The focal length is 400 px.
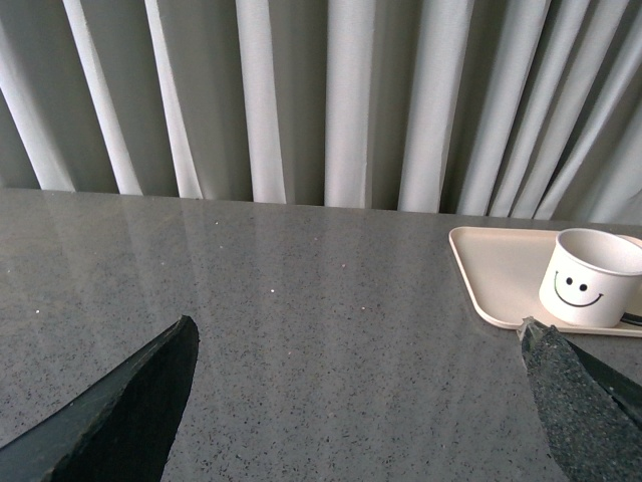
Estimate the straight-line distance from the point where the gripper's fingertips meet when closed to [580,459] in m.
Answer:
0.053

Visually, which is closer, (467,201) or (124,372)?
(124,372)

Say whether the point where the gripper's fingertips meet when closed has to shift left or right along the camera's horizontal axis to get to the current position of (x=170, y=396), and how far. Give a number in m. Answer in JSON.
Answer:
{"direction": "left", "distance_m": 0.041}

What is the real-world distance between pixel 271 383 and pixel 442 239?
0.362m

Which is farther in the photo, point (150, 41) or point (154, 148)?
point (154, 148)

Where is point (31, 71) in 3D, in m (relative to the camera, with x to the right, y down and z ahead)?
(-0.457, -0.277, 0.627)

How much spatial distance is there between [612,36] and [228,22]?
51.8 centimetres

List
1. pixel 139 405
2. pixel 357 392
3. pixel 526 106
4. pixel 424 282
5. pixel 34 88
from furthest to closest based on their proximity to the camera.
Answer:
pixel 34 88, pixel 526 106, pixel 424 282, pixel 357 392, pixel 139 405

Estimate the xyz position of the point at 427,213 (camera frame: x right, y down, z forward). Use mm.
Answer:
(185, -57, 690)

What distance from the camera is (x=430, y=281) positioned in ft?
1.702

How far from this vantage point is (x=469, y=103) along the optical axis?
24.51 inches

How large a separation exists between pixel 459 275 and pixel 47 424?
52.3 centimetres

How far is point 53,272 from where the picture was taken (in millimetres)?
530

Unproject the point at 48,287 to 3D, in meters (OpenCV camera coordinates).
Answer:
(-0.344, 0.052, 0.502)

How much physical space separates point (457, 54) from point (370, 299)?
35.3 cm

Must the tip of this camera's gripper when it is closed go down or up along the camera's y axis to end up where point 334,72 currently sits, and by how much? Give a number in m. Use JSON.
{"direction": "up", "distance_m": 0.272}

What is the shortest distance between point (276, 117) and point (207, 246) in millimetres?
221

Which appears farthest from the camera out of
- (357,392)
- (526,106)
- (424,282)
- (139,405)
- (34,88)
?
(34,88)

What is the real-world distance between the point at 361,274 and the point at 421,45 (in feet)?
1.095

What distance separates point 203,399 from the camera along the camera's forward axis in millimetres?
360

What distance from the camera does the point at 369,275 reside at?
20.89 inches

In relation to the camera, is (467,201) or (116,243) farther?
(467,201)

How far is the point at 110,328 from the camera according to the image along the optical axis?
43.8 cm

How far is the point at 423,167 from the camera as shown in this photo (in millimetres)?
655

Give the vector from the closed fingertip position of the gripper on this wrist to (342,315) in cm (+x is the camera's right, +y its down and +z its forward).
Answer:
(1.7, 5.8, 35.8)

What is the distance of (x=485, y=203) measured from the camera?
0.683 metres

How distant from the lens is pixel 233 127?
2.235 feet
